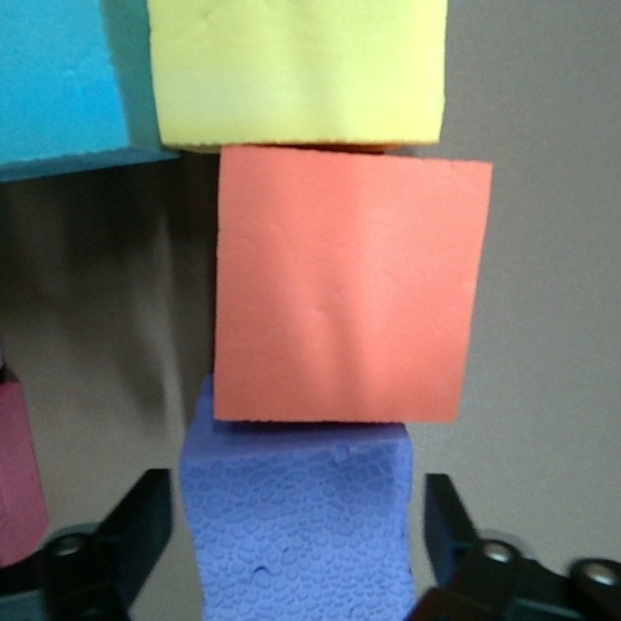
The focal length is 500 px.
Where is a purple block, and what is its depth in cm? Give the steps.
Position in the image: (298, 524)
Edge pixels: (183, 500), (409, 500)
Size in pixels = 409 − 183 = 226 px
Real size ≈ 5.6 cm
Depth = focal length × real size ÷ size in pixels = 500 × 5.6 ÷ 226 = 12.4 cm
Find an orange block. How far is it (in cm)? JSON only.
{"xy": [353, 286], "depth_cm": 10.8}
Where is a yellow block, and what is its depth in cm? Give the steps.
Position in the image: (300, 71)
Edge pixels: (153, 75), (444, 75)
Size in pixels = 444 − 153 = 291 px
Real size ≈ 5.8 cm
Depth = focal length × real size ÷ size in pixels = 500 × 5.8 ÷ 291 = 10.0 cm
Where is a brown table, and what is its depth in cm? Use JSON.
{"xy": [599, 259], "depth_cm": 17.8}
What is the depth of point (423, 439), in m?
0.191
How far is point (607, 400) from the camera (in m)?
0.194
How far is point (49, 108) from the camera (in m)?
0.095
